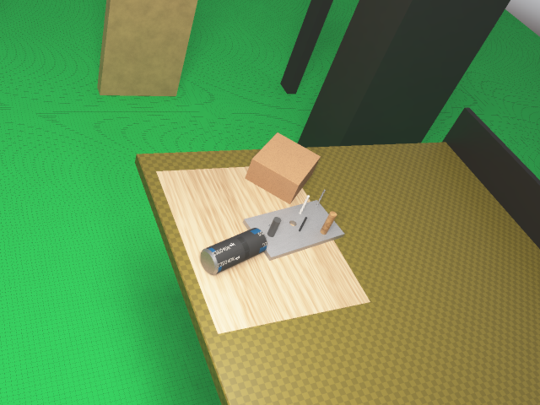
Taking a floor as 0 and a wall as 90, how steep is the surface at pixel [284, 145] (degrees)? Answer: 0
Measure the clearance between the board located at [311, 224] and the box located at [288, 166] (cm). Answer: 1.4
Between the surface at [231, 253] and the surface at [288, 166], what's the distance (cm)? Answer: 30.6
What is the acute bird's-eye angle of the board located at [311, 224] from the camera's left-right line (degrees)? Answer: 33
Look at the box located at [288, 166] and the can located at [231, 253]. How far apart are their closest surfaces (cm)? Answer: 16.3
